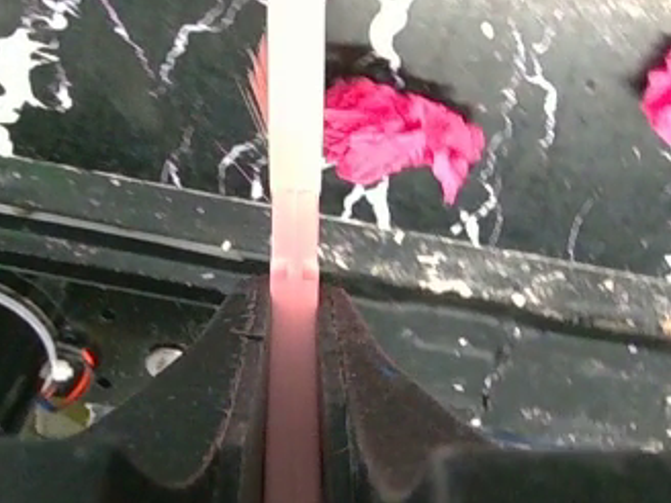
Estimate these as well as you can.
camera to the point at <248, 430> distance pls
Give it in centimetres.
Around 9.0cm.
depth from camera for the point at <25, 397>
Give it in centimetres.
Depth: 29.5cm.
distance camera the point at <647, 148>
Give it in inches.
Maybe 10.7in.
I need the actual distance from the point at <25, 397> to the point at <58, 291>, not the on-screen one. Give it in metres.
Approximately 0.044m.
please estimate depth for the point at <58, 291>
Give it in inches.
12.5in, roughly.
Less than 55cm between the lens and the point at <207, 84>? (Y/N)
Y
